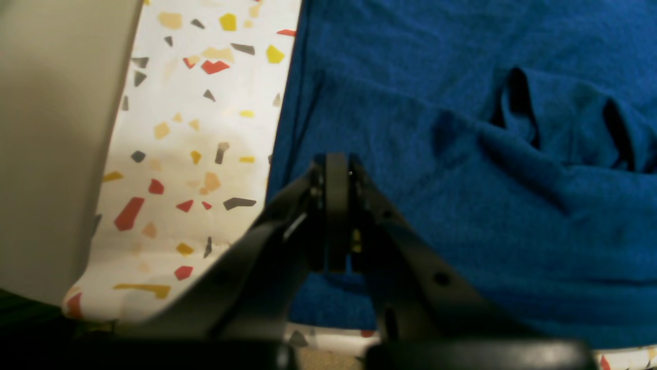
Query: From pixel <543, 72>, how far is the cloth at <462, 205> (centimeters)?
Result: 10.9
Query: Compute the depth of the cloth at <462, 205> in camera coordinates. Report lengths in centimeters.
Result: 18.3
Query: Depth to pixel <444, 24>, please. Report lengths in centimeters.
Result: 19.2
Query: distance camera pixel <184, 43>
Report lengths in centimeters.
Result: 18.2
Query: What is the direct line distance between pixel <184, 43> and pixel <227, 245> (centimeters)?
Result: 13.5
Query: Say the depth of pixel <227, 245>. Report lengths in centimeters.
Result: 17.7
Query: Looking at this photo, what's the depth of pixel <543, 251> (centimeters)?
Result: 18.0
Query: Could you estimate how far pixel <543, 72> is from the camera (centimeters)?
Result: 19.0
